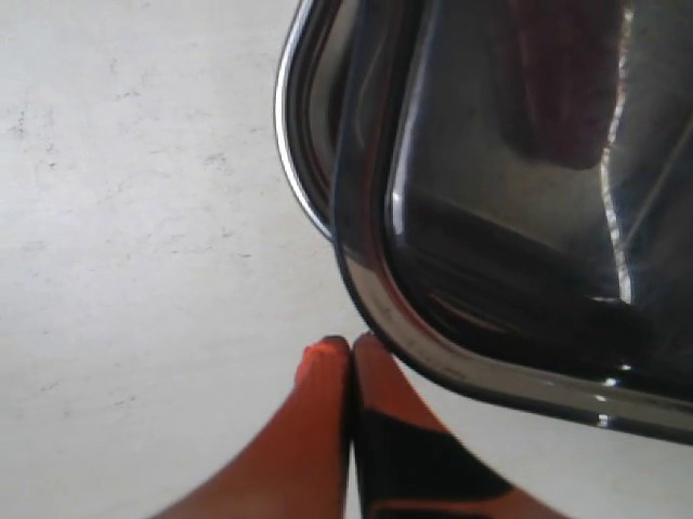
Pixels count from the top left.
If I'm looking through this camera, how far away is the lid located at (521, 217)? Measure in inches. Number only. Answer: 6.6
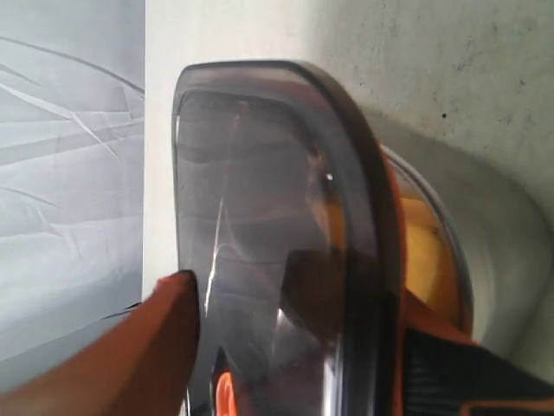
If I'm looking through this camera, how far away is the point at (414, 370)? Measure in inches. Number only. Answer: 3.2
